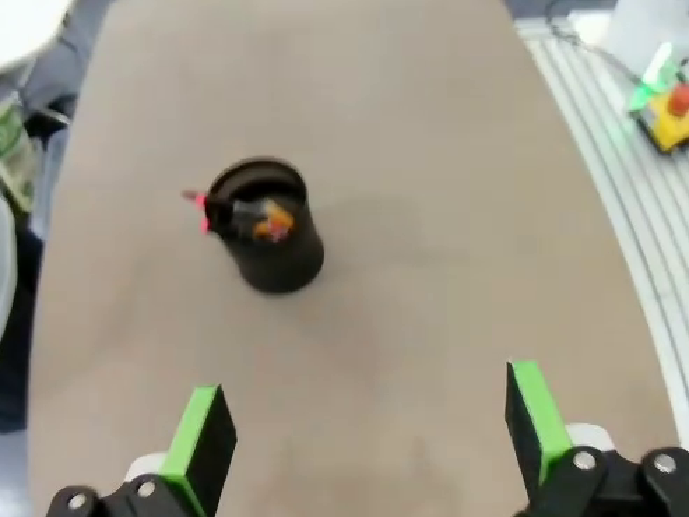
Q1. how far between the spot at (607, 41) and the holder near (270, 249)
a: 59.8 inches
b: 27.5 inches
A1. b: 27.5 inches

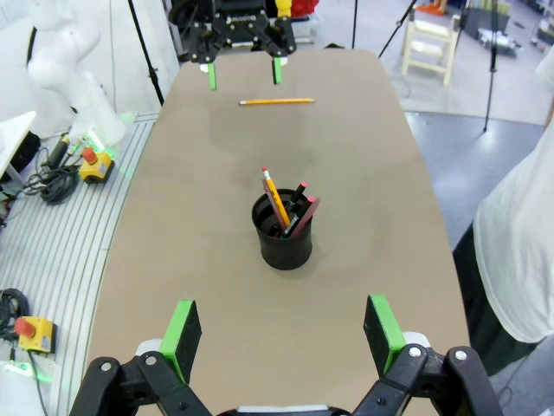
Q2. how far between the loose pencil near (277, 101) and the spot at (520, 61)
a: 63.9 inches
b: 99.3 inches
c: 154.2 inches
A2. c: 154.2 inches

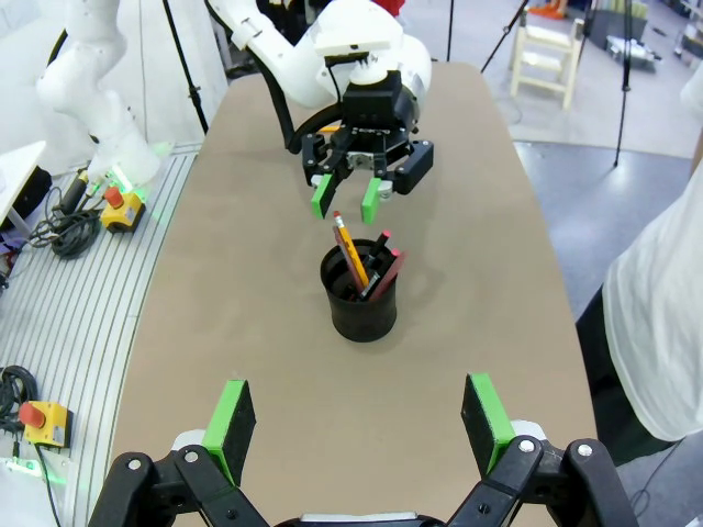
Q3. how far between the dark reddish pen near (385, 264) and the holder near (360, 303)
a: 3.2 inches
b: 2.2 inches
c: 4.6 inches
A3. b: 2.2 inches

